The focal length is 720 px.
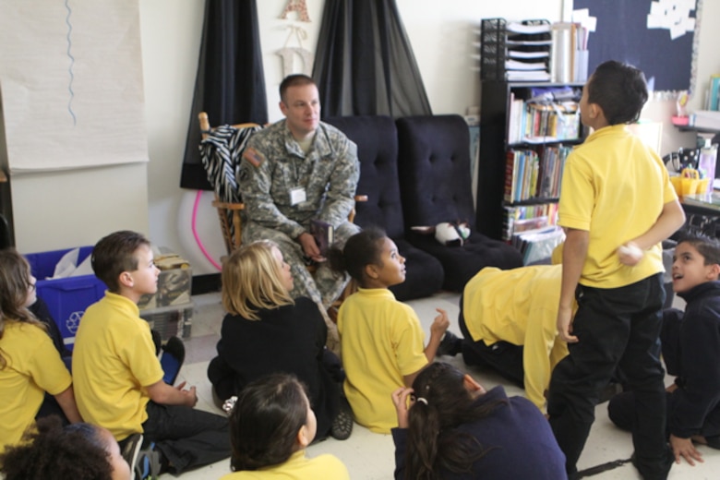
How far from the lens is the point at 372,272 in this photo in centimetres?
265

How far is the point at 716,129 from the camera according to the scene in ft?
18.3

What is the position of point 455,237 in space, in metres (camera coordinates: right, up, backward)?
(0.58, 0.01, -4.35)

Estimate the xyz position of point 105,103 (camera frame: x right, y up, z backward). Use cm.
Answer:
(-127, 68, -357)

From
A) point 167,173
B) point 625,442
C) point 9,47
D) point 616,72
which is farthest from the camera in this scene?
point 167,173

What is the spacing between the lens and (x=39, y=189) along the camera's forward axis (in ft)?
11.6

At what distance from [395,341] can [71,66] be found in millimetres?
2120

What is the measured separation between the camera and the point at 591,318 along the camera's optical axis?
85.4 inches

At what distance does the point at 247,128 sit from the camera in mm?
3914

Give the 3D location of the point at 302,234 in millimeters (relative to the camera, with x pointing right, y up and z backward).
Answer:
(-283, 29, -3518)

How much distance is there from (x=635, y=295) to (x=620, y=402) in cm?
75

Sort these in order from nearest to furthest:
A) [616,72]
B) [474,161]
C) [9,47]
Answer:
[616,72] → [9,47] → [474,161]

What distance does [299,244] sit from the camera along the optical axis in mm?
3547

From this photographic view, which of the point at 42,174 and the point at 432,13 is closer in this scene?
the point at 42,174

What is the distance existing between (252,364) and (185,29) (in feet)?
7.12

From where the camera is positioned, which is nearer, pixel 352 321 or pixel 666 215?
pixel 666 215

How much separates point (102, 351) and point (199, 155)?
6.22ft

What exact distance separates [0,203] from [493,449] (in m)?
3.01

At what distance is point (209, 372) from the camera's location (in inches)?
111

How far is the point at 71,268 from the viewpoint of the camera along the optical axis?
345 cm

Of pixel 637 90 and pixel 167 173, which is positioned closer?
pixel 637 90

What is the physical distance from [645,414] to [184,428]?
1.54 metres

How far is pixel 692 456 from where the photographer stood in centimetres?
252
